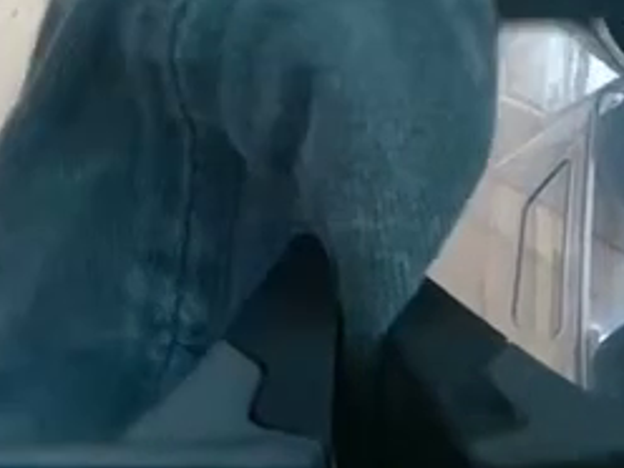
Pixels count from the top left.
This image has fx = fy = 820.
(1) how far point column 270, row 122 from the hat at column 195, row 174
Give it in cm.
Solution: The segment joining point column 270, row 122 and the hat at column 195, row 174 has a length of 1.6 centimeters.
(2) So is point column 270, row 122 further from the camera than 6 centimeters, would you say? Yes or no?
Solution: yes
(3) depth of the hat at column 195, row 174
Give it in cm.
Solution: The camera is separated from the hat at column 195, row 174 by 11.8 centimeters.
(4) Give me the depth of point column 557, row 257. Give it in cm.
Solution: The depth of point column 557, row 257 is 44.6 centimeters.
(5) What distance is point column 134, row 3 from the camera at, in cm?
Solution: The estimated depth of point column 134, row 3 from the camera is 11.4 centimeters.
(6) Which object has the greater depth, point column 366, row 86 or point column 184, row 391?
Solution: For point column 366, row 86 versus point column 184, row 391, the deeper object is point column 366, row 86.
